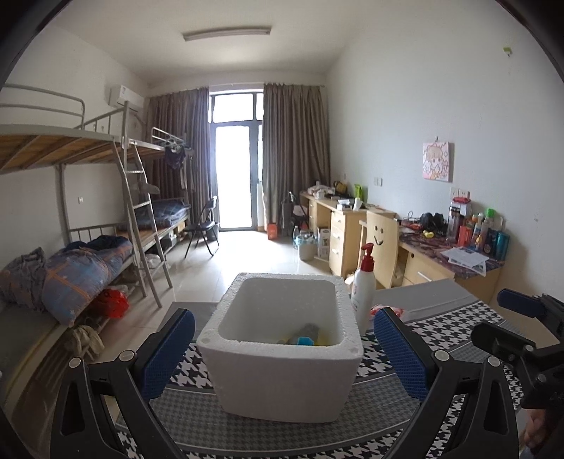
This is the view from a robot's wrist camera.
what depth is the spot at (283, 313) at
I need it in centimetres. 35.5 centimeters
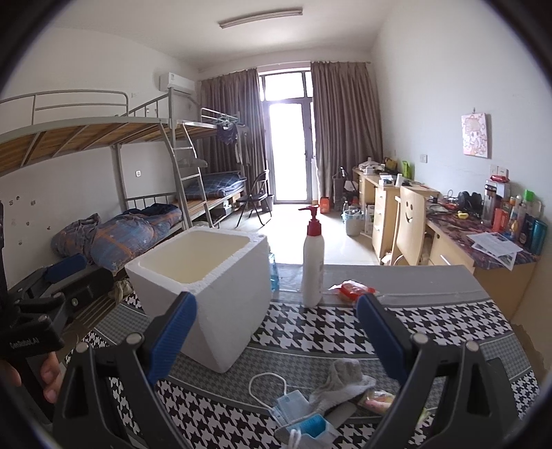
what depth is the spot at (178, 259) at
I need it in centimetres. 36.2 centimeters
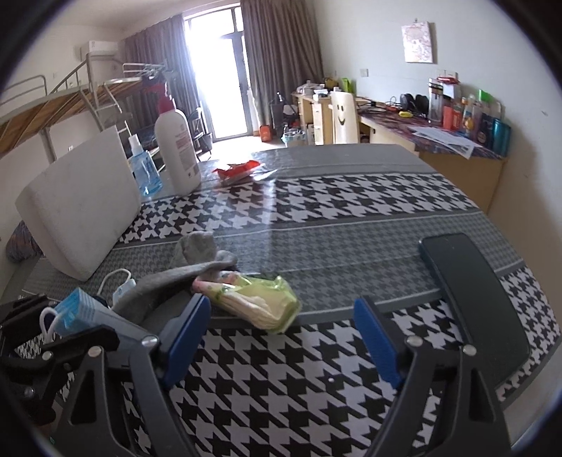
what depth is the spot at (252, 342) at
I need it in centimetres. 14.3 centimeters
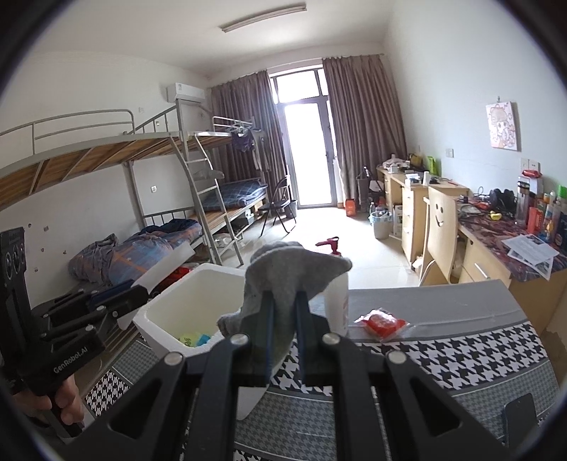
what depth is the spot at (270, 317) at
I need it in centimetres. 9.3 centimeters
